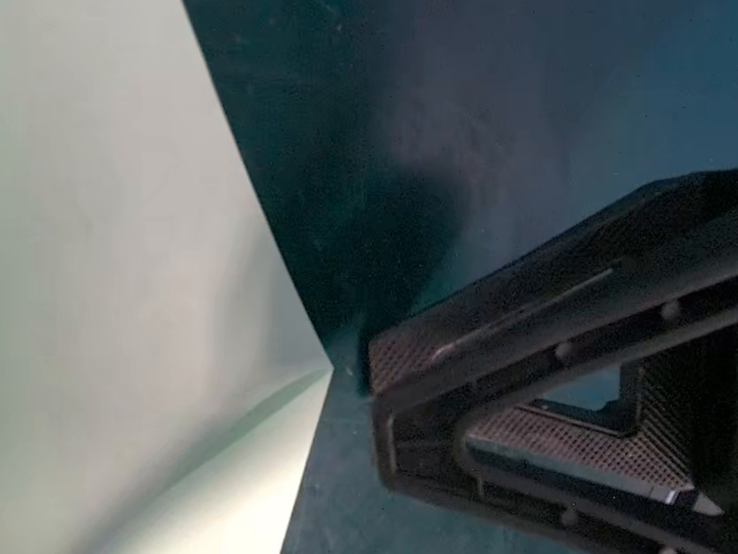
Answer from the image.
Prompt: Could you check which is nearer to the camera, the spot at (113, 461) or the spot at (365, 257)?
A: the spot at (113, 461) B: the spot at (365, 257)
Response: A: the spot at (113, 461)

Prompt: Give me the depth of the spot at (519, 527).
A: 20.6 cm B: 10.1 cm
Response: B: 10.1 cm

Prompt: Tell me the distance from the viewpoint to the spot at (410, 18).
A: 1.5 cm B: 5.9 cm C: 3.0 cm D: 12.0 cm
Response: D: 12.0 cm

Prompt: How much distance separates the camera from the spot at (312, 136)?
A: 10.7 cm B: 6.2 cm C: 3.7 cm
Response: A: 10.7 cm

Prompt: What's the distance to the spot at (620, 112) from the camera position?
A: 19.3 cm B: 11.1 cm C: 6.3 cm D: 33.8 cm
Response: A: 19.3 cm

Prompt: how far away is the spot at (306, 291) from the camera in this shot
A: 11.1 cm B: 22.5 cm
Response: A: 11.1 cm

